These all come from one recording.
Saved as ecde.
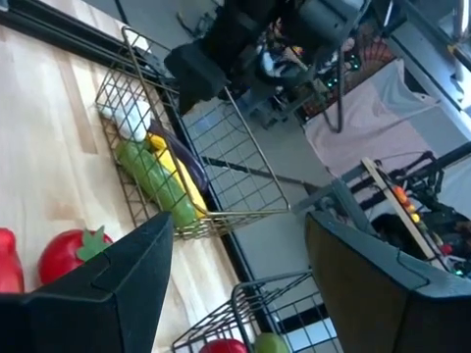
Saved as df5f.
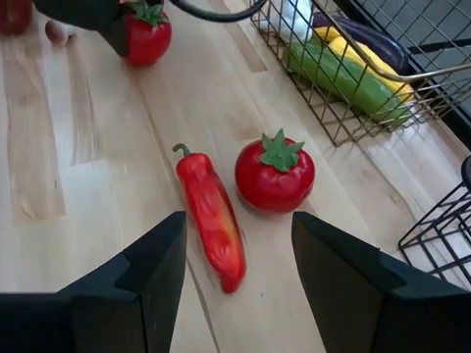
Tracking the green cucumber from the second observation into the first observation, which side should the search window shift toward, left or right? left
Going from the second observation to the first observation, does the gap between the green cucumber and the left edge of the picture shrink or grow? shrink
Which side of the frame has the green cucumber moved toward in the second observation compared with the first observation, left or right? right
